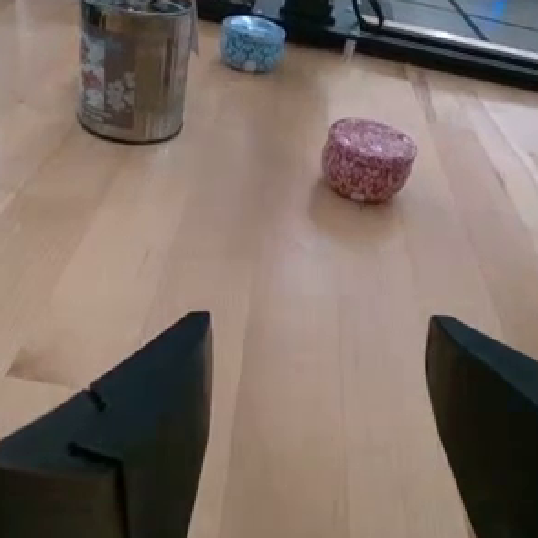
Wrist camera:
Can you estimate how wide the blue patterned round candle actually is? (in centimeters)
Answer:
5.9
